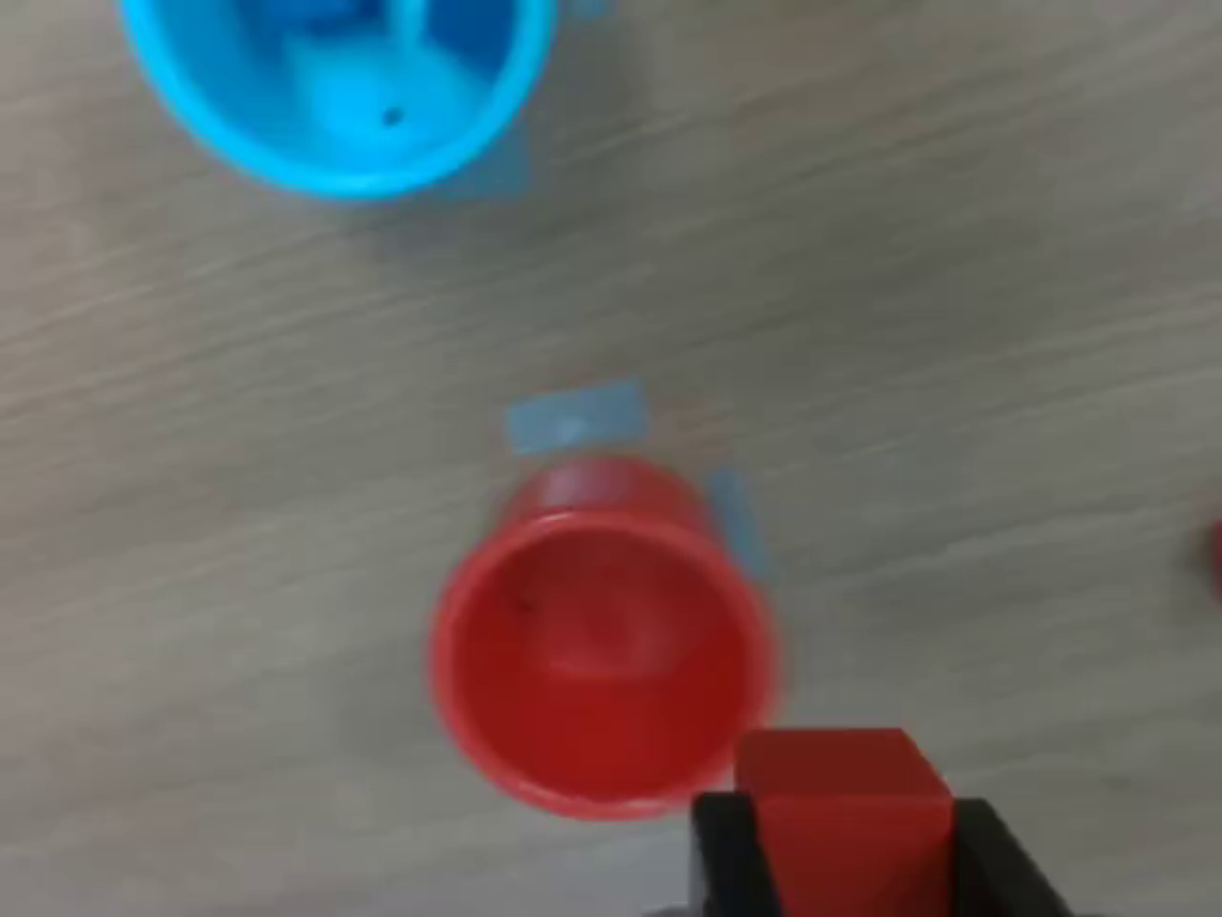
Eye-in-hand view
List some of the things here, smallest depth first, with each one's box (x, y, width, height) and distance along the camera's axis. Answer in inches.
blue cup: [120, 0, 438, 201], 13.2 in
blue tape: [506, 380, 143, 75], 14.5 in
blue tape: [706, 468, 63, 113], 14.8 in
red object: [432, 457, 341, 361], 15.2 in

